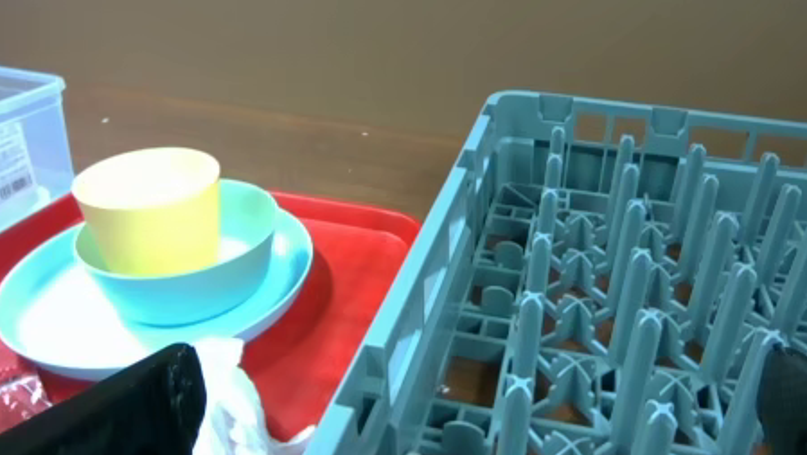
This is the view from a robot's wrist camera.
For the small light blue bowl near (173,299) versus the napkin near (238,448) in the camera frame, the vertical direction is up.
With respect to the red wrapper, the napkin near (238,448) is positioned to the right in the frame.
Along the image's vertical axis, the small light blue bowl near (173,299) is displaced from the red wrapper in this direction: up.
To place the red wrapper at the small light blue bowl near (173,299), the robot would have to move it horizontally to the right in the image.
